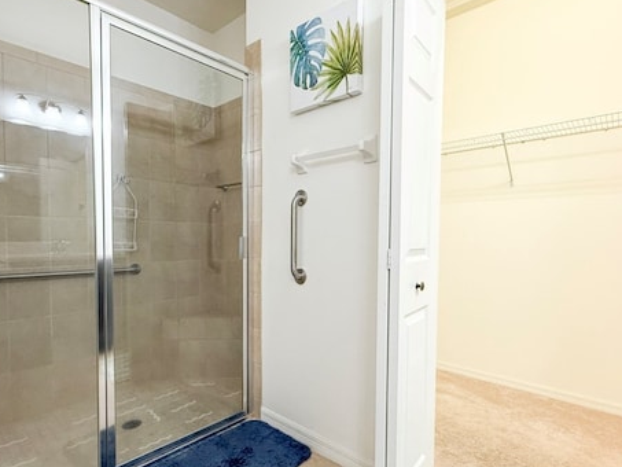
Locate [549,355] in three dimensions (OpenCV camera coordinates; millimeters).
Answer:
(1641, 842, 2324)

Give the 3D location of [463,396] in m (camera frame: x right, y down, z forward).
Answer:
(1.07, 1.15, 2.36)

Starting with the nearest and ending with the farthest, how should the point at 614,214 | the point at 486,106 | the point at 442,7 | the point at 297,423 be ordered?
the point at 442,7
the point at 297,423
the point at 614,214
the point at 486,106

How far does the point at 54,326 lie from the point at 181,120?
1323 millimetres

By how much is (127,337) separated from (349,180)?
138 centimetres

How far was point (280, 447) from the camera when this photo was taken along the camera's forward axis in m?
1.71

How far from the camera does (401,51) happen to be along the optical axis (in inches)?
43.0

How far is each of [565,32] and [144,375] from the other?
3.34 m

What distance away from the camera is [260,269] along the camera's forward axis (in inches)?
81.0

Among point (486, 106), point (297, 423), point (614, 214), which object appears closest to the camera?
point (297, 423)

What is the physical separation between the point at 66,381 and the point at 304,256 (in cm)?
127

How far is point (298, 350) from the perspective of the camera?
1823 millimetres

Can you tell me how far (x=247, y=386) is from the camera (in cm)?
208

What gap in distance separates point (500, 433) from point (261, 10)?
2780mm

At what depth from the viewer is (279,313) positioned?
1.93 m

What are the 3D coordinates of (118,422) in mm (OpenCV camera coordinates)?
(-920, 908, 1592)

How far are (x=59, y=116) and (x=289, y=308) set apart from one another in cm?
146

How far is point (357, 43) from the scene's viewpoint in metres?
1.56

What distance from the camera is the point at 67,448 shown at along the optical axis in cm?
149

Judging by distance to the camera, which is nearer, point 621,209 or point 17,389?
point 17,389

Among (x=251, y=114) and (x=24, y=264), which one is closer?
(x=24, y=264)

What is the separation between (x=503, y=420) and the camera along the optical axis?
202 cm
